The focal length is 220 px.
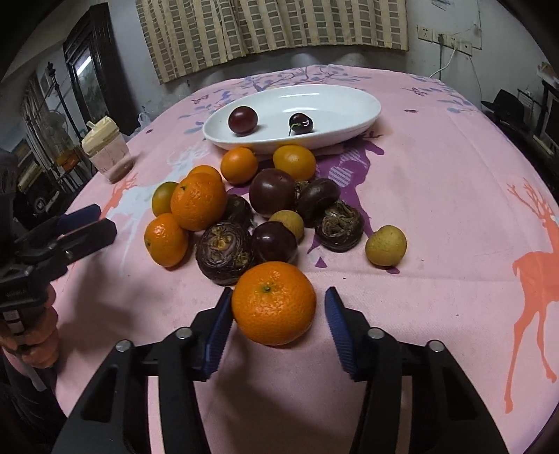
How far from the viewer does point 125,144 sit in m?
0.305

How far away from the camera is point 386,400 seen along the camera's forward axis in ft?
0.143

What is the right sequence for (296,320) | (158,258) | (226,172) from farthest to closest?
1. (226,172)
2. (158,258)
3. (296,320)

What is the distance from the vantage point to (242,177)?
0.202m

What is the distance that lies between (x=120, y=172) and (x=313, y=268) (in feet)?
1.307

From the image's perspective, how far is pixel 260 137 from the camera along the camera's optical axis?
0.261 m

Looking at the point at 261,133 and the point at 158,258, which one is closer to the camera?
the point at 158,258

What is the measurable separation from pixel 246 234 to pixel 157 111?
1359 mm

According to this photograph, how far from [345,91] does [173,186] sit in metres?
0.313

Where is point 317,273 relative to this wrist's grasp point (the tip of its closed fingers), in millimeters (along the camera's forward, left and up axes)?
(7, -22, 14)

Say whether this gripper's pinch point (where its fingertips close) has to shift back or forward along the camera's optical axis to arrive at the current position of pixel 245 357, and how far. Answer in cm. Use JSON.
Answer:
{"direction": "back", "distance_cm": 2.0}

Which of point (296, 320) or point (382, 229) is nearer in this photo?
point (296, 320)

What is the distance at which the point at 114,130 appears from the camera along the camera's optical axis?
26.6 cm

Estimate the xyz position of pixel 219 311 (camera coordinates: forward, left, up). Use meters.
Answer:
(0.094, 0.029, -0.034)

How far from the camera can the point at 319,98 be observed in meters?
0.316

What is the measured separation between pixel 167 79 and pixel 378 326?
1.541 m

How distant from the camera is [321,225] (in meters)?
0.143

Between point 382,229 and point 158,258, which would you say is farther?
point 158,258

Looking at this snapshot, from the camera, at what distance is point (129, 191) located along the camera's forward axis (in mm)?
267

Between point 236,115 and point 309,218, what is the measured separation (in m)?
0.199

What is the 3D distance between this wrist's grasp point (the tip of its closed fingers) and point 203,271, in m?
0.055

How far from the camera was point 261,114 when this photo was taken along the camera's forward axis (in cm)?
32.3

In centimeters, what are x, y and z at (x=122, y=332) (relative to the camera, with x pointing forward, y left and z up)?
(12.8, 13.0, -7.7)

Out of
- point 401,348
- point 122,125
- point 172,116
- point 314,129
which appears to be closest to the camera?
point 401,348

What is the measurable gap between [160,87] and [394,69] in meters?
1.463

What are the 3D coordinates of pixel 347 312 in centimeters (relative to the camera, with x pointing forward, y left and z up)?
(9.2, -3.1, -3.4)

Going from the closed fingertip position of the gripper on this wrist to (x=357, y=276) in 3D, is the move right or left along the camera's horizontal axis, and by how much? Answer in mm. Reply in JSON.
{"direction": "right", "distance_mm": 47}
